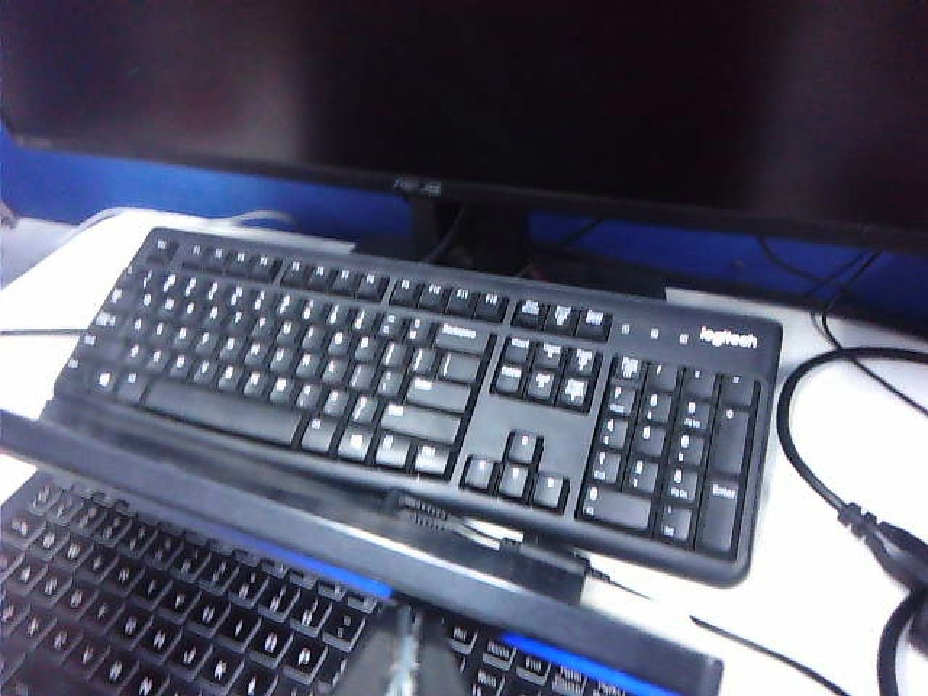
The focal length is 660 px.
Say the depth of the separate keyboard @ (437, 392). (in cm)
38.4 centimeters.
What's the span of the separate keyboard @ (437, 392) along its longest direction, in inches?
17.3 inches.
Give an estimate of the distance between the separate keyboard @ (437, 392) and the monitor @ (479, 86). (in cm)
16.9 centimeters.
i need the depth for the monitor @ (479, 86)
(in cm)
30.2 centimeters.
